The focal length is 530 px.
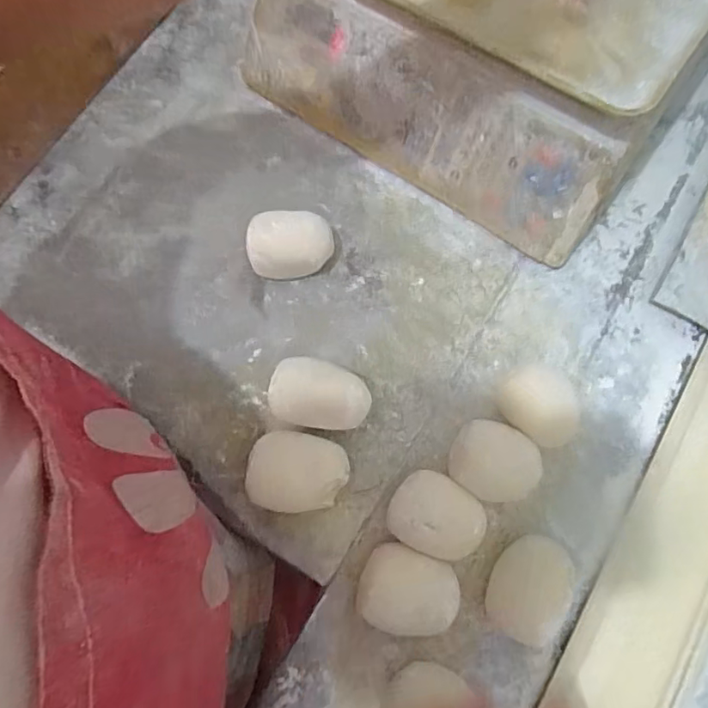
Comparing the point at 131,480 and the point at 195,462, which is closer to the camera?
the point at 131,480

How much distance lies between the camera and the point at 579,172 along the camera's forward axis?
1.225 ft

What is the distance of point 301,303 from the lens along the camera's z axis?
0.441 metres

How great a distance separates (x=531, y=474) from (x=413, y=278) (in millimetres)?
182

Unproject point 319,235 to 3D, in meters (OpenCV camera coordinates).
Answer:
(-0.024, -0.093, 0.419)

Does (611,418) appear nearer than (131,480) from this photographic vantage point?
No

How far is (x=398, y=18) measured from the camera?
1.334 feet

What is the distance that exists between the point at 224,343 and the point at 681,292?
36.7cm

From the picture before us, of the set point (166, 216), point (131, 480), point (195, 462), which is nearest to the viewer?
point (131, 480)

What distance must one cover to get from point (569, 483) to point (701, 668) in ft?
0.472

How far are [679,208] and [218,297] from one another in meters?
0.395

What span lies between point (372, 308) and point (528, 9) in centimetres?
25.2

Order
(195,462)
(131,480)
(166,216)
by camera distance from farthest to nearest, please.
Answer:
(166,216), (195,462), (131,480)

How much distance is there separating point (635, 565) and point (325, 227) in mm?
339

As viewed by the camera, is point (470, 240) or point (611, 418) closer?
point (611, 418)

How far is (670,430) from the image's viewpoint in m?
0.373

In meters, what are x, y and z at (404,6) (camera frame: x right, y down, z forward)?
(0.041, -0.266, 0.400)

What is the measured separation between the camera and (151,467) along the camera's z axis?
336mm

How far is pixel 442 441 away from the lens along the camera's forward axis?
0.394 metres

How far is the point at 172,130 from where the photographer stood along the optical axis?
0.509 metres

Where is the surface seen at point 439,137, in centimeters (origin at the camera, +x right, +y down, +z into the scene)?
(7.1, -17.5, 41.8)

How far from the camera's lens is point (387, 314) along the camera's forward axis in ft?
1.407

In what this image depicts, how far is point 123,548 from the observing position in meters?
0.275
